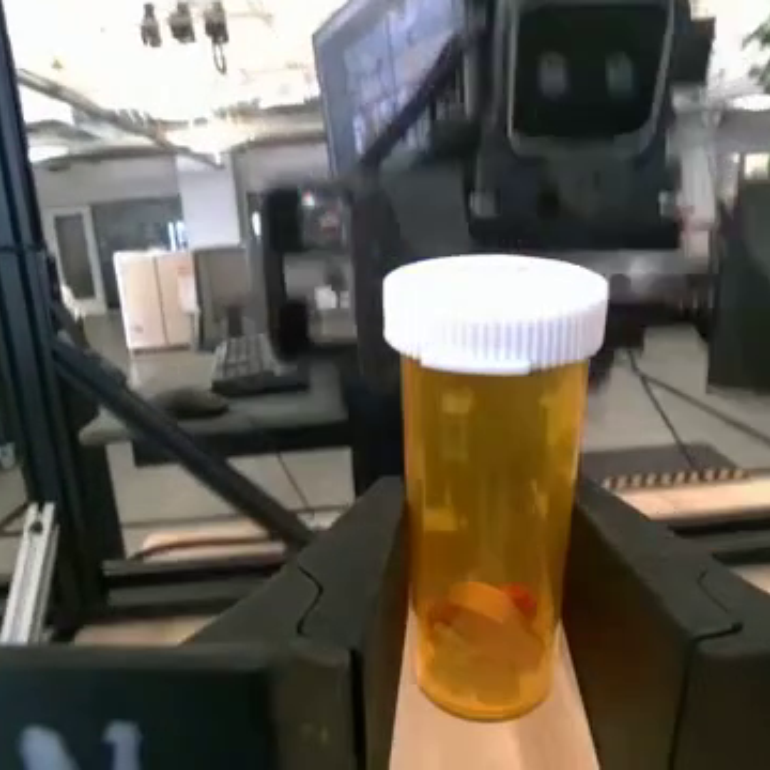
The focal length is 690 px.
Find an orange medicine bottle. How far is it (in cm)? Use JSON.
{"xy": [493, 317], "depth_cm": 6.9}
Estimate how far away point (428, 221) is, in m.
0.172
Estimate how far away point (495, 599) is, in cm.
8.2
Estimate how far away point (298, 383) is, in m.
1.068
